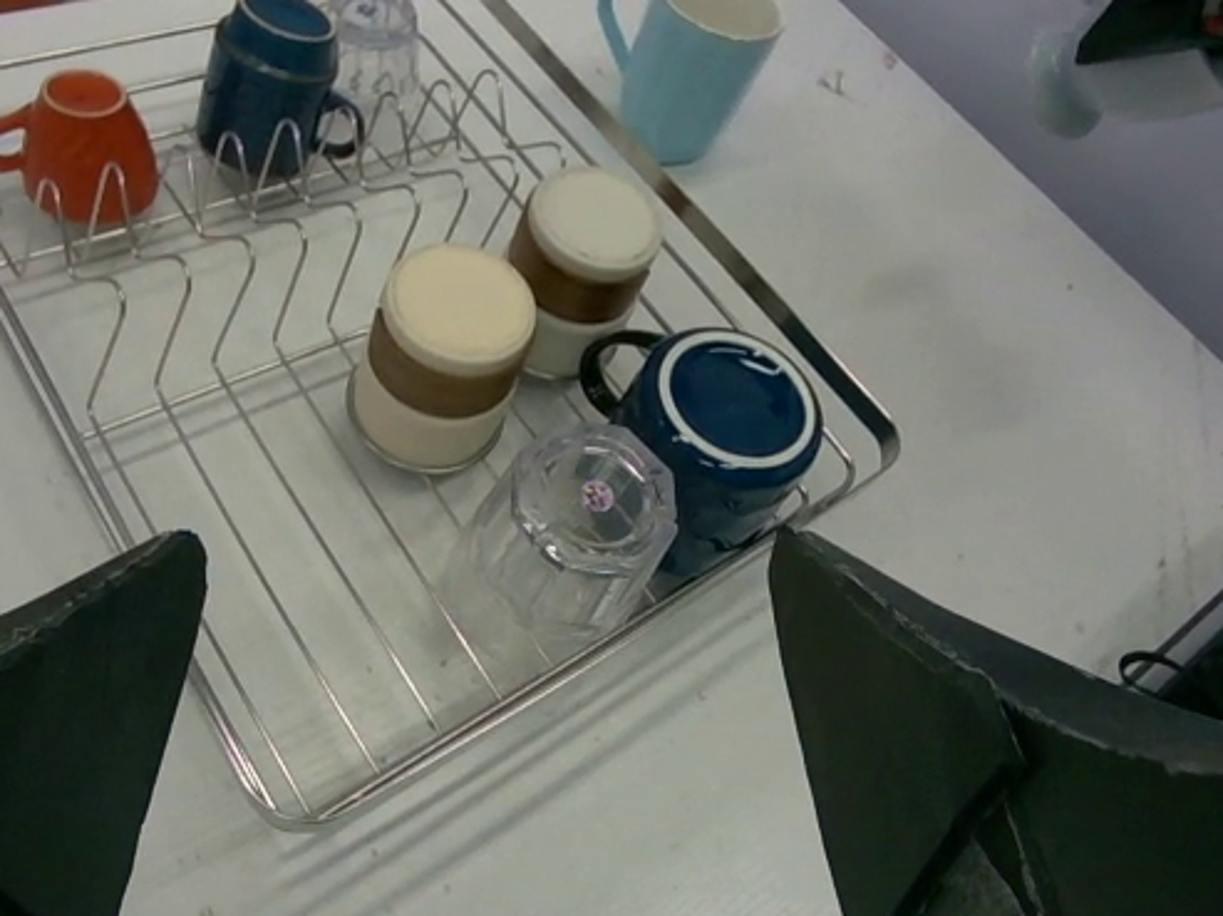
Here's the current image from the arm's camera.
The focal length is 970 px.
The orange mug seen at column 83, row 160 is placed, relative to the light blue mug seen at column 710, row 23, to the left in this shot.
In order to be centred horizontally, the rack seen at column 187, row 338 would have to be shifted to the right.
Considering only the image's vertical axis, the way the dark blue mug seen at column 718, row 400 lies from the orange mug seen at column 83, row 160 is down.
the depth move for the light blue mug seen at column 710, row 23 to reach the dark blue mug seen at column 718, row 400, relative to the camera, is closer
Carrying the rack seen at column 187, row 338 to the dark blue mug seen at column 718, row 400 means a horizontal move to the right in the frame.
The orange mug seen at column 83, row 160 is the target; the vertical direction the rack seen at column 187, row 338 needs to travel in the image is up.
Sliding the light blue mug seen at column 710, row 23 over to the dark blue mug seen at column 718, row 400 would move it in the image in this vertical direction: down.
